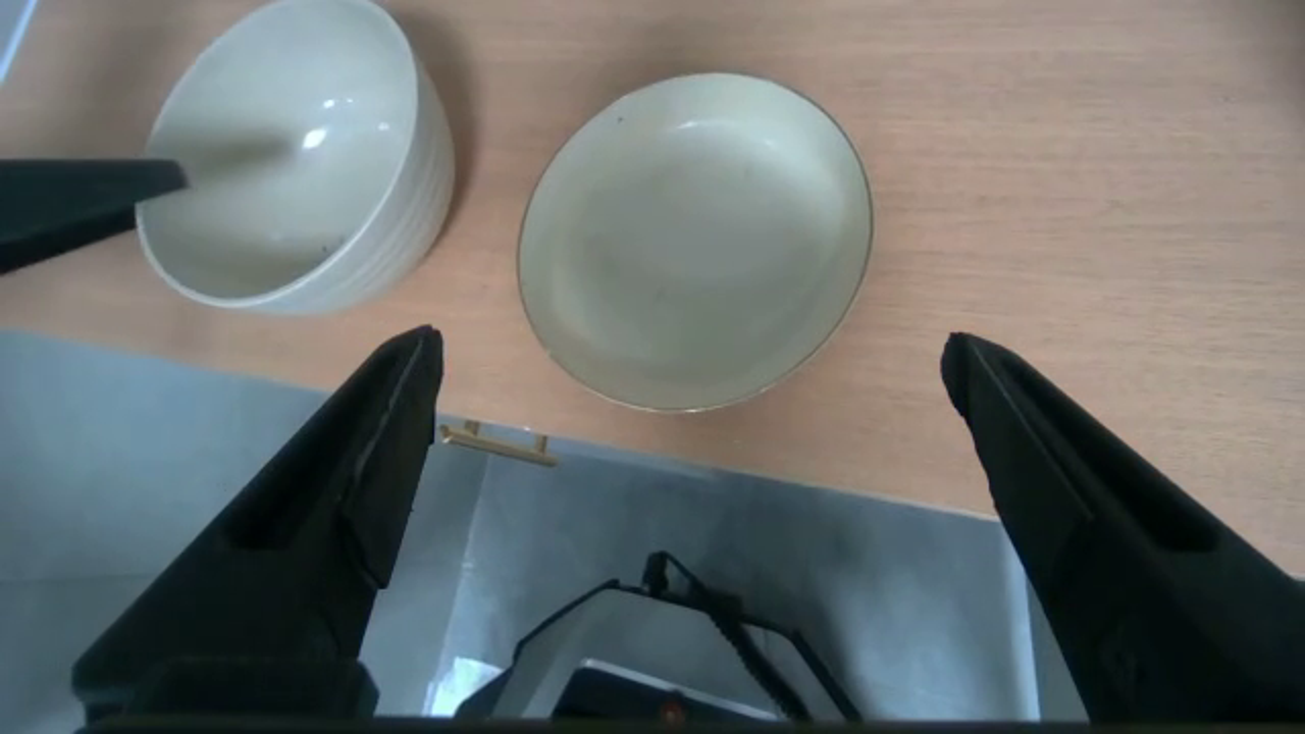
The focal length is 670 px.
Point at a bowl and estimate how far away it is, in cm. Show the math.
Location: (696, 251)
Endpoints: (566, 371), (824, 113)
Size in pixels = √((824 - 566)² + (371 - 113)²) = 365 px
Real size ≈ 15.3 cm
Depth = focal length · real size / size in pixels = 670 · 15.3 / 365 = 28.1 cm
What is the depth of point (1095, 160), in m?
0.260
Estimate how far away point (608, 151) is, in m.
0.328
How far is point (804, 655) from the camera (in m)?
0.903
